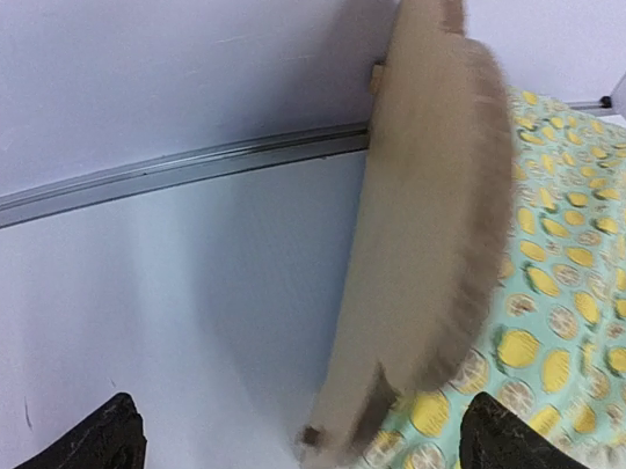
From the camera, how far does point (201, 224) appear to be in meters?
0.343

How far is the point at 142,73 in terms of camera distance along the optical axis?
0.311 metres

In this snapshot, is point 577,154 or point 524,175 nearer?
point 524,175

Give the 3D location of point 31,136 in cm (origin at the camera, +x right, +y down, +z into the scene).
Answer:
(-27.5, -9.4, 31.2)

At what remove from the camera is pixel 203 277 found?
0.317 metres

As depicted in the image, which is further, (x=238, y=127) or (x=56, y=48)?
(x=238, y=127)

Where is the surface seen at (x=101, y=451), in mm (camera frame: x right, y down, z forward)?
(-48, 50, 73)

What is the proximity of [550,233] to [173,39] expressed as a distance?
1.094ft

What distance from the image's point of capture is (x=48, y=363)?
0.258m

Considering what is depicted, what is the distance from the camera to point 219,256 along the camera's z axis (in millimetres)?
329

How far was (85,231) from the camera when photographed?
32.3 cm

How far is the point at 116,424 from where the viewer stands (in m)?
0.081

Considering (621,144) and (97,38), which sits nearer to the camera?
(97,38)

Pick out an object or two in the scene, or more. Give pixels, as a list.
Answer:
- headboard (432,213)

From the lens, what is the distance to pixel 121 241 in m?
0.323

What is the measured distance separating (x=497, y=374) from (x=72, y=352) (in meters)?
0.297

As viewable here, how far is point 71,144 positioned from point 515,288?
402mm

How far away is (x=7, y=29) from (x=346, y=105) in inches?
13.85
